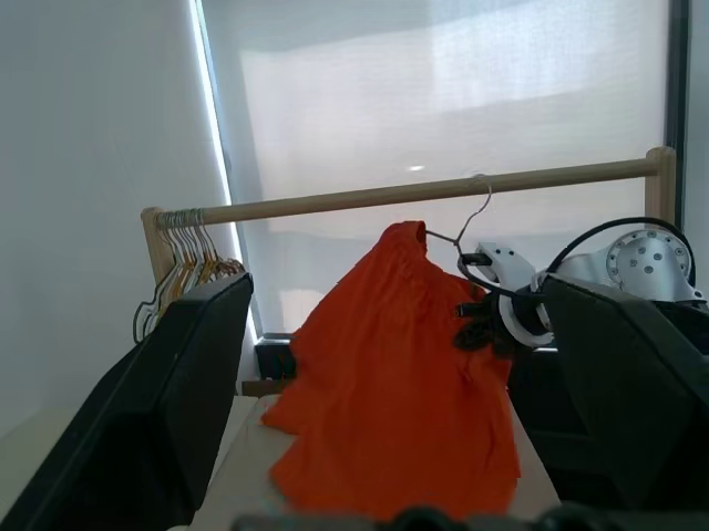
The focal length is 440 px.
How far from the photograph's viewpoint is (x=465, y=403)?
493mm

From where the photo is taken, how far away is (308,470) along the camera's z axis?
0.52 meters

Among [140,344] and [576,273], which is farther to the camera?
[576,273]

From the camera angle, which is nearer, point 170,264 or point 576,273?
point 576,273

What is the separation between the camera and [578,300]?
0.09 meters

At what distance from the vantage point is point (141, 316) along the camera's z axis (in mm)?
673

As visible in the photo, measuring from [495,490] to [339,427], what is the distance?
0.19 m

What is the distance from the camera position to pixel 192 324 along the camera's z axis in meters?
0.07

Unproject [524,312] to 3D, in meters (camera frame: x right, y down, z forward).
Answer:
(0.155, 0.045, 0.399)

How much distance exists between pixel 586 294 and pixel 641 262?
0.31m

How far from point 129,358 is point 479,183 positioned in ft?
2.22

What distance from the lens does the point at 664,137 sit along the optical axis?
1287 mm

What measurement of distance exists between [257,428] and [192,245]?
330 mm

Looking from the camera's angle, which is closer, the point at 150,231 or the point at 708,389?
the point at 708,389

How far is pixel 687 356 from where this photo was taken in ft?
0.22

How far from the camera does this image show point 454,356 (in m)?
0.51

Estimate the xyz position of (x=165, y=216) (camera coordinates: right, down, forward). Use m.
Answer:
(-0.328, -0.082, 0.746)

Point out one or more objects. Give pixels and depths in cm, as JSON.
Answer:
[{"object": "wooden rail", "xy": [443, 194], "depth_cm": 69.3}]
